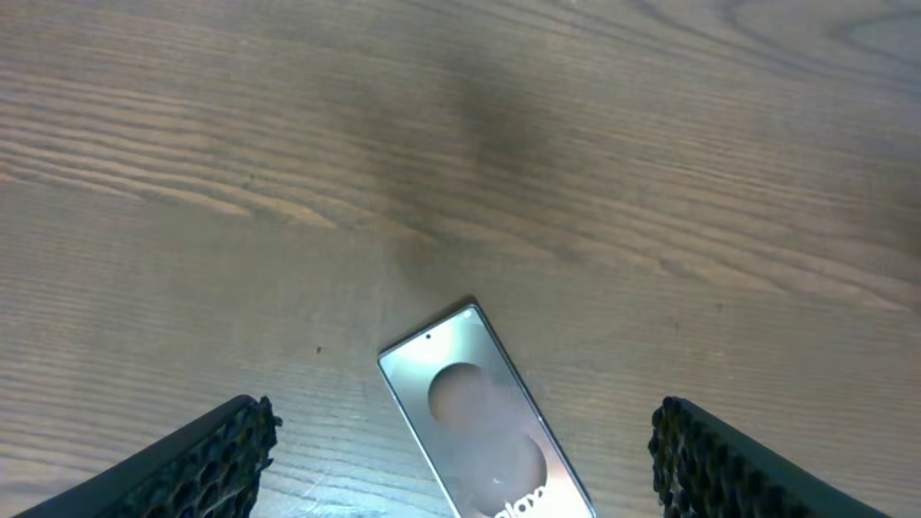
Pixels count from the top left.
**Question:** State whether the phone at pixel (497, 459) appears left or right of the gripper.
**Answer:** For the phone at pixel (497, 459), it's right.

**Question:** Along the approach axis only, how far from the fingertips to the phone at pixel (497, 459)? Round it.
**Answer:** I'd say 0.15 m.

